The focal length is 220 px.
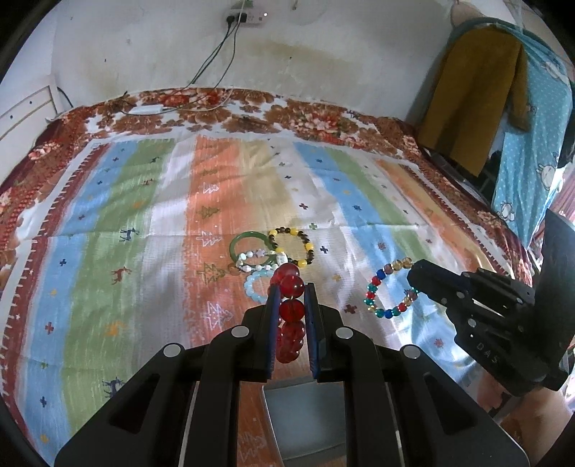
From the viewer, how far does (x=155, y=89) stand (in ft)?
2.225

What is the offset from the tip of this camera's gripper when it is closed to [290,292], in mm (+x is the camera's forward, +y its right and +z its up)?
(-9, -1, 4)

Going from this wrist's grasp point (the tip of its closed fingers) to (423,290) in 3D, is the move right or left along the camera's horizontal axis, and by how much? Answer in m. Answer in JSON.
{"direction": "right", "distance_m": 0.103}

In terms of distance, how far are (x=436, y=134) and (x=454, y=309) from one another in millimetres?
1254

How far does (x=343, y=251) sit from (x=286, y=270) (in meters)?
0.279

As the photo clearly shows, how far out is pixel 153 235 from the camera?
310mm

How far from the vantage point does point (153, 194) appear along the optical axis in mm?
374

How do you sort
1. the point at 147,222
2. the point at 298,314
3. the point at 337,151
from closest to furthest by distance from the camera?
the point at 298,314
the point at 147,222
the point at 337,151

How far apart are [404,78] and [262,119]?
0.931 metres

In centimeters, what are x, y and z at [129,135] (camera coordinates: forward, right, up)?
(51.3, -52.2, 33.0)

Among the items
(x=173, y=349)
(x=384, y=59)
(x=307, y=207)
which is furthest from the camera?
(x=384, y=59)

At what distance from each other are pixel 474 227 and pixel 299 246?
0.754m

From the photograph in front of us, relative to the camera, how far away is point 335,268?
362 mm

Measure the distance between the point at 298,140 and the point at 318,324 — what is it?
73.7 centimetres

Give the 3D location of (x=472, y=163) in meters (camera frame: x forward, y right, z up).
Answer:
(0.776, 0.899, 0.367)

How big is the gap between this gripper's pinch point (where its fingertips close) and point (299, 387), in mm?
158

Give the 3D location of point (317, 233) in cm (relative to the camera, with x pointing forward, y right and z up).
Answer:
(41.0, 4.8, 0.8)

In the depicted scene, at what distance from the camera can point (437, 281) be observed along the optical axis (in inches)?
5.47

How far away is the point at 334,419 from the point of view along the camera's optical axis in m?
0.187

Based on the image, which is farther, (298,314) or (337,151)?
(337,151)

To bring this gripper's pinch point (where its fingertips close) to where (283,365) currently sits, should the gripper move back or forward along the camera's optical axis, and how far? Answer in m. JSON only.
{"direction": "forward", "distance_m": 0.102}

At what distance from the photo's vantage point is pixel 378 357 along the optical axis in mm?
65

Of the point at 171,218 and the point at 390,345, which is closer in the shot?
the point at 390,345

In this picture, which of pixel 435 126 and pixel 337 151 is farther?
pixel 435 126

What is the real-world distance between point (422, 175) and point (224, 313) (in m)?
1.006

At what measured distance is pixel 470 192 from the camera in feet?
2.800

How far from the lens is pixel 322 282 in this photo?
1.106 feet
